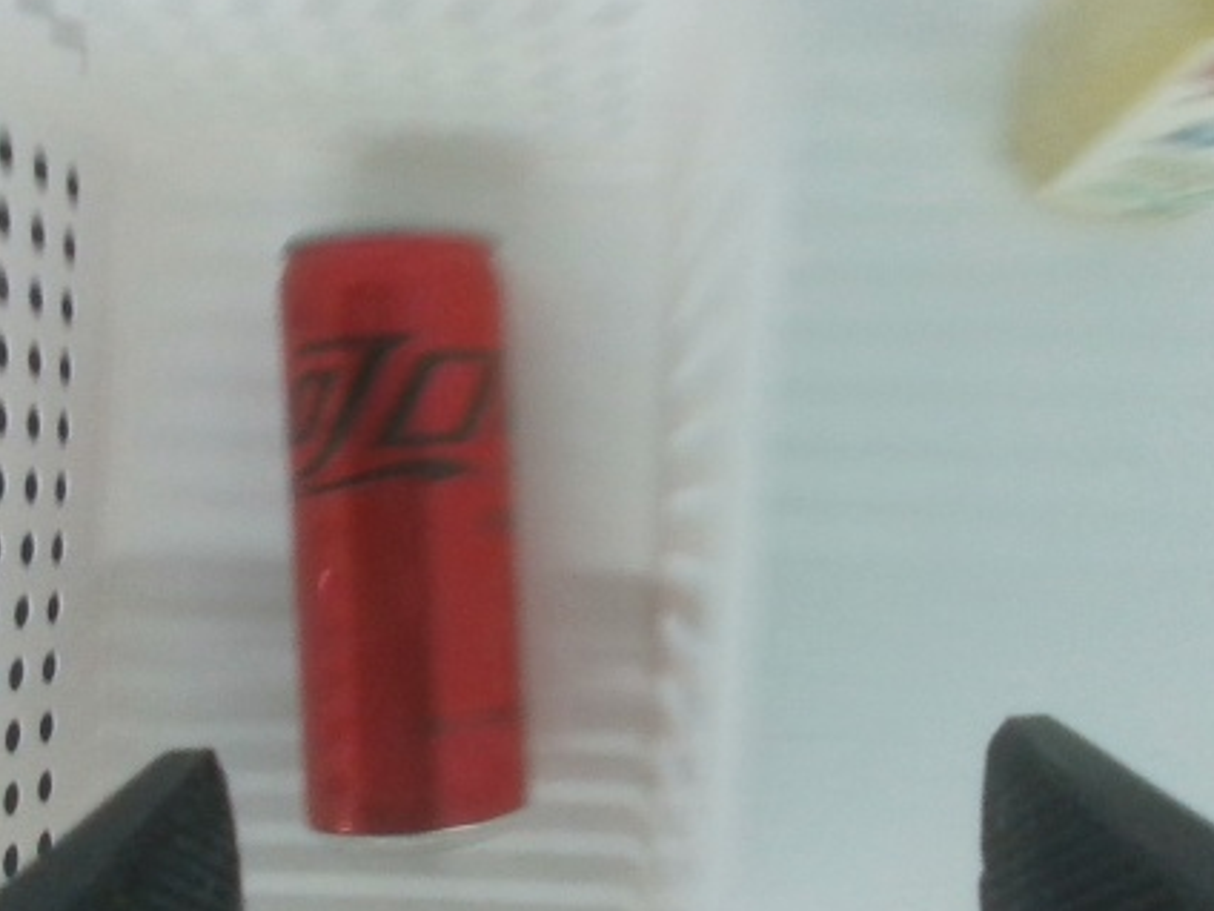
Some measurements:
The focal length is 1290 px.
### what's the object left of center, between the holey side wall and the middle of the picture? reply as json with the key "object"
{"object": "red can"}

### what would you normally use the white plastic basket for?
it's normally used for holding or storing things.

### how long is the thing, the red can at pixel (x=405, y=528)
Tell me briefly.
About 127 millimetres.

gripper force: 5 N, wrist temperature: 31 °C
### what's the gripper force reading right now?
the gripper force is 5 N.

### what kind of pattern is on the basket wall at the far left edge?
it has rows of small dark oval holes.

### How wide does the hand have to open to take the red can at pixel (x=405, y=528)? Tell me briefly.
Just about 47 millimetres.

